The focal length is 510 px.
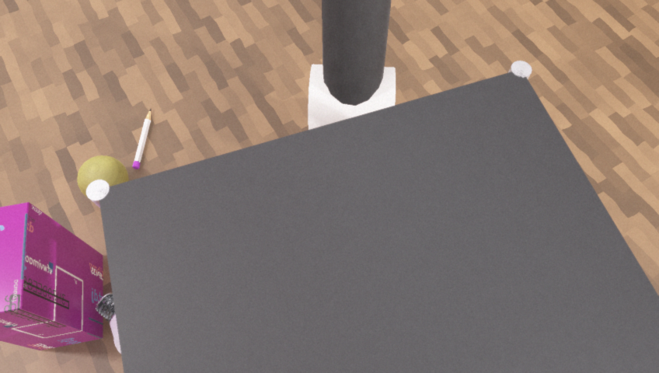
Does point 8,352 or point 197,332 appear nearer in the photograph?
point 197,332

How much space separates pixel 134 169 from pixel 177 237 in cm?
38.2

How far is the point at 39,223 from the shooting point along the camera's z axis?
46.9cm

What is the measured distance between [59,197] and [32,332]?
0.661ft

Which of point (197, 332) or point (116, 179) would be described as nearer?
point (197, 332)

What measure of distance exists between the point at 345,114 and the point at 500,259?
0.26 meters

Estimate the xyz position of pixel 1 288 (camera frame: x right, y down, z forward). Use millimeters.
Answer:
(-274, 85, 423)

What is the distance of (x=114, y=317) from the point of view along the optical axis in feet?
1.75

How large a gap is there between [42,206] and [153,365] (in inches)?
17.65

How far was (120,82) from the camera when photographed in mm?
708

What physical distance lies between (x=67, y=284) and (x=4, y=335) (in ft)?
0.22

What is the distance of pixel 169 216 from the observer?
31.0 centimetres

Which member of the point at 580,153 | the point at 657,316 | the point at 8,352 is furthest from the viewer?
the point at 580,153

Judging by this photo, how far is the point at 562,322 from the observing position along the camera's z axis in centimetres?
28.0

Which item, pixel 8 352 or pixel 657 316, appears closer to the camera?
pixel 657 316

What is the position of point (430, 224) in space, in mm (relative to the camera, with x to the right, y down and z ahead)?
(61, 23, 305)

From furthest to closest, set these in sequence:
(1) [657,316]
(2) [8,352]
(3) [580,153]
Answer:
1. (3) [580,153]
2. (2) [8,352]
3. (1) [657,316]

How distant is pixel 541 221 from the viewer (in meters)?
0.30

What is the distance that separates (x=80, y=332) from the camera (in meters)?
0.52

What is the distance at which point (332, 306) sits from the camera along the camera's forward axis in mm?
285

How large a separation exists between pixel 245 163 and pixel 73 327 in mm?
304

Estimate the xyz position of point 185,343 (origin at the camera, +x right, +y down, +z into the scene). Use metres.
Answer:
(-0.079, 0.086, 0.278)

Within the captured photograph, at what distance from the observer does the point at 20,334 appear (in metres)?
0.48
